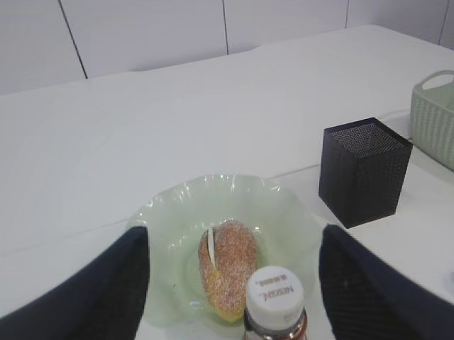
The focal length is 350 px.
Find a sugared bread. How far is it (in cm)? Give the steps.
Location: (227, 265)
Edge pixels: (225, 222), (235, 321)
Apparent span = sqrt((235 - 225)^2 + (321 - 222)^2) = 100 px
Real span ≈ 9.7 cm
Depth = focal length * real span / apparent span = 350 * 9.7 / 100 = 33.9 cm
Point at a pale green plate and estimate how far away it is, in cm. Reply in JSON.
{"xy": [284, 227], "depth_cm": 41.2}
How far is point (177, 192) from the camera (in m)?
0.447
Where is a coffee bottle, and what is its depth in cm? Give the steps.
Location: (275, 305)
Edge pixels: (246, 302), (303, 302)
Apparent span = 303 - 246 = 57 px
Real span ≈ 3.1 cm
Depth = focal length * real span / apparent span = 350 * 3.1 / 57 = 19.0 cm
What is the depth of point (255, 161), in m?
0.572
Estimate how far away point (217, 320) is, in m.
0.334
